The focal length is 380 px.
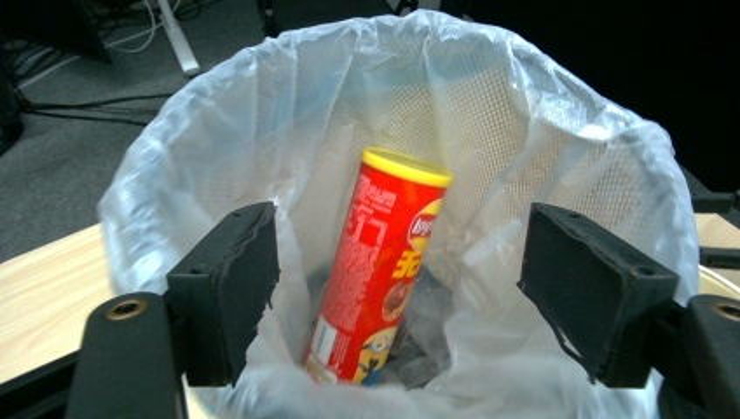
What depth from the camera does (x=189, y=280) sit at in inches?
2.56

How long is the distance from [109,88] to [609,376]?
1.928 m

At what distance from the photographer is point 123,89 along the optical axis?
5.076 ft

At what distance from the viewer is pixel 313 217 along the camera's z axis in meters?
0.302

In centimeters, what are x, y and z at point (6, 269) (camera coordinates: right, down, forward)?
(-39.3, 6.5, 40.7)

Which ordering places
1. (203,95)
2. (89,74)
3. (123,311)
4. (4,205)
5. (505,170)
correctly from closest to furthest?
(123,311), (203,95), (505,170), (4,205), (89,74)

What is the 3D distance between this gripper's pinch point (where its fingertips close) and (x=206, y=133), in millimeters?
127

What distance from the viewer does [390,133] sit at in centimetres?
27.5

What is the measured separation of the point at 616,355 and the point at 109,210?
6.68 inches

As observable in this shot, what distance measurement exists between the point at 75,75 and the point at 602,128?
2.007 meters

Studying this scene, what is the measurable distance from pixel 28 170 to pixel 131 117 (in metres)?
0.369

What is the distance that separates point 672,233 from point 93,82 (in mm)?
1972

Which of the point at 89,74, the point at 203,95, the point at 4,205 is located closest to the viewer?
the point at 203,95

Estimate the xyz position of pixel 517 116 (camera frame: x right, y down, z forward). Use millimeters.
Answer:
(89, -57, 229)

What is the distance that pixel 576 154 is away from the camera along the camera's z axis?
207 millimetres

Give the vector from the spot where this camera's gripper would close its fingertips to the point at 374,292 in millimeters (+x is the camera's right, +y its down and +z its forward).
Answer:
(-7, 44, 123)

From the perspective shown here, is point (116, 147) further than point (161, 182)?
Yes

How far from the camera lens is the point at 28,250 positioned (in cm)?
109.6

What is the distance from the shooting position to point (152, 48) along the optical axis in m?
1.723

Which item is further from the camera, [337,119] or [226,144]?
[337,119]

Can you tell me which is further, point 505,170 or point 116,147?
point 116,147

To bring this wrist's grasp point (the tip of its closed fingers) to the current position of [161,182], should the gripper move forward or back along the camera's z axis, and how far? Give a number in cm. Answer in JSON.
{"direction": "forward", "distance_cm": 4.7}

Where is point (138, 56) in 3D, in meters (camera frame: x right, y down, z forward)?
(-1.037, -0.686, 1.683)

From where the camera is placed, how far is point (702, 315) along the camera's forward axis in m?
0.061

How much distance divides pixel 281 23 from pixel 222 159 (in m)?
1.041

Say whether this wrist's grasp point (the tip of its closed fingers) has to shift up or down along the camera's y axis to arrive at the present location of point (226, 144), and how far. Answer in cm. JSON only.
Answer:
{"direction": "up", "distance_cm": 4.3}

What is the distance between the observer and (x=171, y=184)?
0.551ft
